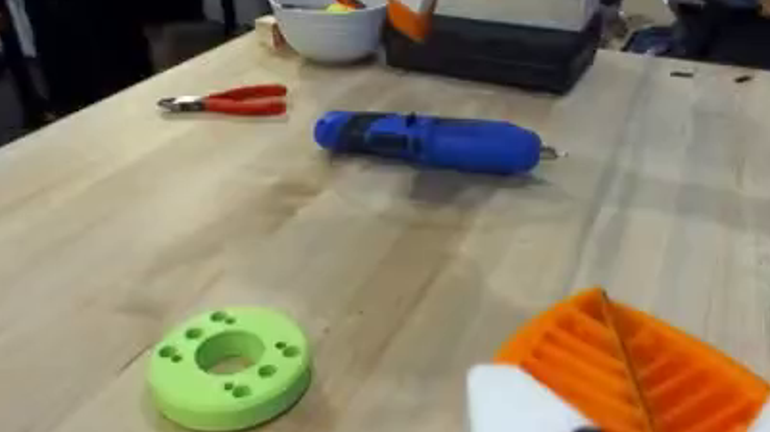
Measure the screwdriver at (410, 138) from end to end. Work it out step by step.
Actual size ≈ 22.8 cm
Opposite edges: (315, 129), (558, 154)
Apparent size = sqrt((558 - 315)^2 + (154 - 129)^2) = 244 px
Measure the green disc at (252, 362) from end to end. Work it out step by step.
Actual size ≈ 8.6 cm
Opposite edges: (151, 392), (308, 347)
Apparent size = sqrt((308 - 151)^2 + (392 - 347)^2) = 163 px
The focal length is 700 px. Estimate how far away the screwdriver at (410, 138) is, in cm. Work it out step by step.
Distance from the camera = focal length * actual size / apparent size = 700 * 22.8 / 244 = 65.4 cm
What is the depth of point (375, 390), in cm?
40.0
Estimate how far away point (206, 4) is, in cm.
272.6
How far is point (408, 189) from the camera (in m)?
0.60
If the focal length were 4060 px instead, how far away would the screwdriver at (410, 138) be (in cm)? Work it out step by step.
Distance from the camera = focal length * actual size / apparent size = 4060 * 22.8 / 244 = 379.4 cm
